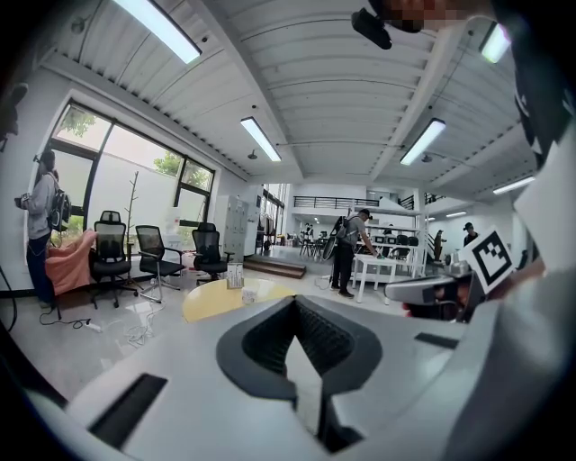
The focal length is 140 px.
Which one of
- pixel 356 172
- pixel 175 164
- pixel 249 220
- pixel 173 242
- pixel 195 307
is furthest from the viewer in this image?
pixel 249 220

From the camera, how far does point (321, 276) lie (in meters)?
3.435

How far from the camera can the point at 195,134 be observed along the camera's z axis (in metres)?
2.165

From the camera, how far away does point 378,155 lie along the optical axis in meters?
2.408

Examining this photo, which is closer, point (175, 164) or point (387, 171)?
point (175, 164)

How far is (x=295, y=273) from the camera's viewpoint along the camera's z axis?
3.255 m

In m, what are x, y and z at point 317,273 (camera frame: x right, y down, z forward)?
(0.775, 1.255, 3.788)

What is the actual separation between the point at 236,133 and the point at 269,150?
804 millimetres

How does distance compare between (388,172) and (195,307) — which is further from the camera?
(388,172)

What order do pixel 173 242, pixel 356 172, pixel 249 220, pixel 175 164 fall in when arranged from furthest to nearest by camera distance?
pixel 249 220 → pixel 356 172 → pixel 175 164 → pixel 173 242

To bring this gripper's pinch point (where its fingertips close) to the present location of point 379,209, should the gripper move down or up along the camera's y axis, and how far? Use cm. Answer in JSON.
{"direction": "up", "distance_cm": 54.4}

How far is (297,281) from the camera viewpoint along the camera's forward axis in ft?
9.718

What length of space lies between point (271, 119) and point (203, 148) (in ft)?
6.096

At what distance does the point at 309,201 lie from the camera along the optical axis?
17.181 feet

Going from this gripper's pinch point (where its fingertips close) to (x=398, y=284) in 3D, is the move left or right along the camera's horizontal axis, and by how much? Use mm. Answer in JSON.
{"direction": "right", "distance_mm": 151}

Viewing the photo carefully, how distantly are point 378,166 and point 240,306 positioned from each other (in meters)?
3.612

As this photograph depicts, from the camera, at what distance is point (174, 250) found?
1.717 metres

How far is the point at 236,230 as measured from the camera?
3422 millimetres

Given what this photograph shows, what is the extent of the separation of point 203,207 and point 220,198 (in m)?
0.555

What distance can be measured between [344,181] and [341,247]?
2170 millimetres

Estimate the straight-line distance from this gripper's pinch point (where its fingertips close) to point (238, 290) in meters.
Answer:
0.733

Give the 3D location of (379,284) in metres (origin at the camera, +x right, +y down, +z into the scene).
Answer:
(2.144, 1.331, 2.814)

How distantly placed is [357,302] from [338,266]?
2.419ft

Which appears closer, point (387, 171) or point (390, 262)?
point (390, 262)

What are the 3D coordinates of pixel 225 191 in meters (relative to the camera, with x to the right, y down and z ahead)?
(-1.797, -1.070, 3.487)

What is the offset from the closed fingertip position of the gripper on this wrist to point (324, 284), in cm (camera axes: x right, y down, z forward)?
(74.6, 116.8, 273.6)

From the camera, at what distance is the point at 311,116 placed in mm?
1753
